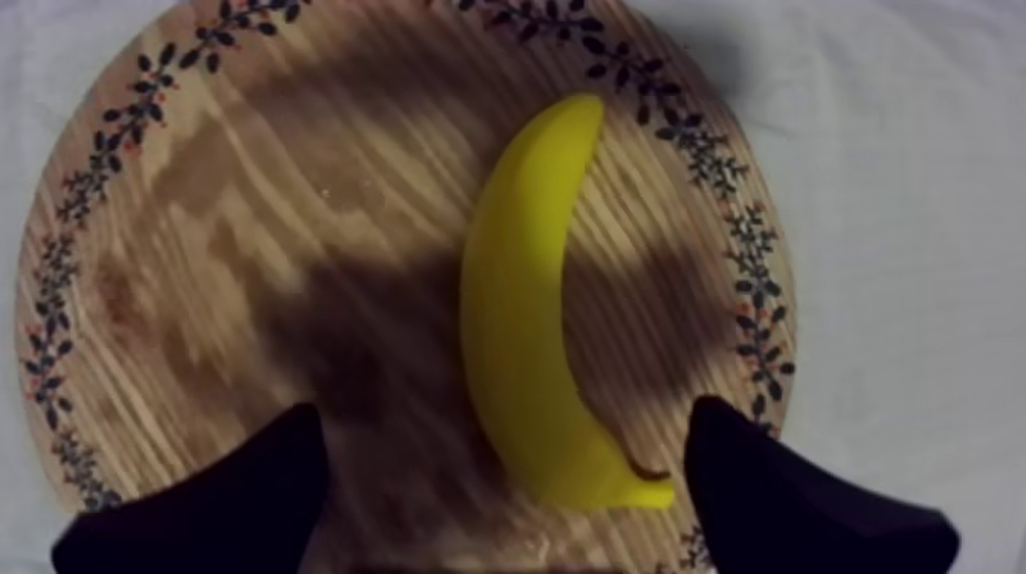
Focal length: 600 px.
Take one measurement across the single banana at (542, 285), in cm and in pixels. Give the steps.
Actual size ≈ 12.5 cm
Edges: (515, 138), (584, 510)
Size in pixels = √((584 - 515)² + (510 - 138)²) = 378 px
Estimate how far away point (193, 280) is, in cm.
18.5
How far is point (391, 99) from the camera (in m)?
0.189
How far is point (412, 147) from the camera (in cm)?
19.2
